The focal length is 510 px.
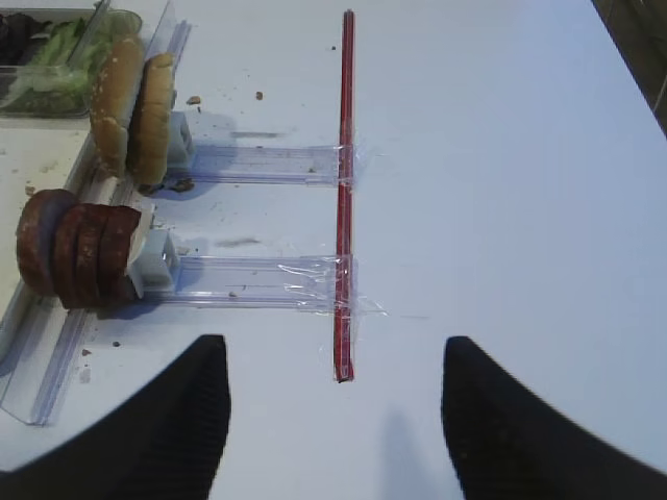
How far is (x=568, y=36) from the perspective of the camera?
0.518 m

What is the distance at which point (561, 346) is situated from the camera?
315mm

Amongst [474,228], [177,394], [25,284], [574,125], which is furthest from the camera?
[574,125]

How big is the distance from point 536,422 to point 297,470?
0.717 feet

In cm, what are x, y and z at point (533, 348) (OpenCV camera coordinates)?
(12.0, 7.0, 31.4)

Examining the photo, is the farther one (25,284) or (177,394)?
(25,284)

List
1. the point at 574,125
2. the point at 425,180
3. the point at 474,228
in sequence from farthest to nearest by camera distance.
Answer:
the point at 574,125 > the point at 425,180 > the point at 474,228

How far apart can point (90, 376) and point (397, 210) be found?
0.749ft

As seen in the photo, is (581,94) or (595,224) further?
(581,94)

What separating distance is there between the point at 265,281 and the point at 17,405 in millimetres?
156

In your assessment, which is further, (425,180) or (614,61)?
(614,61)

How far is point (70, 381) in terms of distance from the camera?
29.8cm

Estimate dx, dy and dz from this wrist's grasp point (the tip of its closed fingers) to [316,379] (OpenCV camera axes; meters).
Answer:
(-0.012, 0.053, 0.180)

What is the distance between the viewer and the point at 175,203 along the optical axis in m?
0.380

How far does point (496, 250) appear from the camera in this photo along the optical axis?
358 mm

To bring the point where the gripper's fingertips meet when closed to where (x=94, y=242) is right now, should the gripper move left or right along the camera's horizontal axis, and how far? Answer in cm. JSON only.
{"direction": "left", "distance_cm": 13.5}

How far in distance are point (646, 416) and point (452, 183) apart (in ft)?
0.644

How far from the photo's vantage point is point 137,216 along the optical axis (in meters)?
0.308

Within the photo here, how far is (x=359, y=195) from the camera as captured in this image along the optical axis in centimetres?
38.7

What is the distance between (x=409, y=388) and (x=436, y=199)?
29.8 cm

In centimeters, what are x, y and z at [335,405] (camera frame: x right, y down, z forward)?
(-0.1, 9.8, 29.1)

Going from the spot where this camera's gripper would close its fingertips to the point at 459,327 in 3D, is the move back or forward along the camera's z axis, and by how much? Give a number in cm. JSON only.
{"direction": "forward", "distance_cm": 20.2}

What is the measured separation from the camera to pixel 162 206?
0.378 metres

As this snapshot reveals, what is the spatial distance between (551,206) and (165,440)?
36.2 centimetres

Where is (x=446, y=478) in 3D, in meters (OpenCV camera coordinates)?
(0.015, 0.034, 0.071)

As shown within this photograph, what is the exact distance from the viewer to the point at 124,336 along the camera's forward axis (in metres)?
0.315

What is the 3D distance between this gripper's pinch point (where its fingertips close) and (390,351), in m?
0.199
